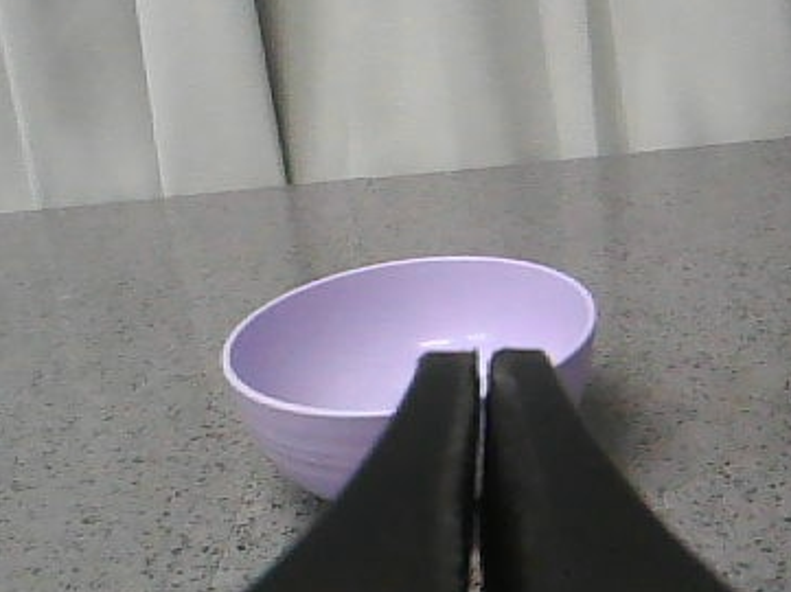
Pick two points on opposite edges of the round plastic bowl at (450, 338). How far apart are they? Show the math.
True span: about 13.2 cm
Opposite edges: (245, 419), (581, 287)
Span in pixels = sqrt((581 - 245)^2 + (419 - 287)^2) = 361 px
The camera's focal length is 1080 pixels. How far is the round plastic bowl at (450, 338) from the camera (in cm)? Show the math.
Distance from the camera = focal length * true span / span in pixels = 1080 * 13.2 / 361 = 39.5 cm
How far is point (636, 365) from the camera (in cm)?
47.1
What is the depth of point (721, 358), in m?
0.470
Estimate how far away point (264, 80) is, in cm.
80.2
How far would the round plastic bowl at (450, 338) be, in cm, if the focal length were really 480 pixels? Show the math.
Distance from the camera = focal length * true span / span in pixels = 480 * 13.2 / 361 = 17.6 cm
